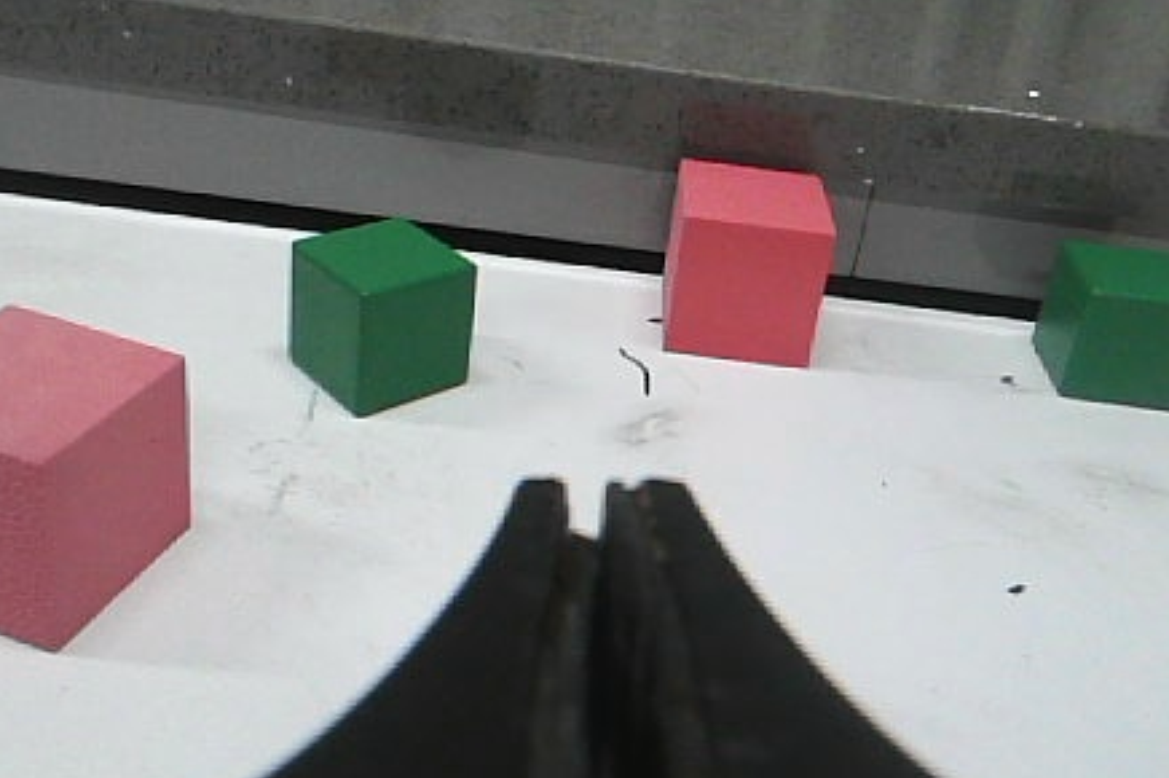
Query: the green cube at pixel (382, 312) how wide
Result: approx. 6.4 centimeters
Query: How far does the pink cube at pixel (25, 470) lie from the point of view of this shot?
Result: approx. 31.7 centimeters
Query: Measure how far the pink cube at pixel (25, 470) and the green cube at pixel (382, 312) are from each other.
Result: approx. 14.4 centimeters
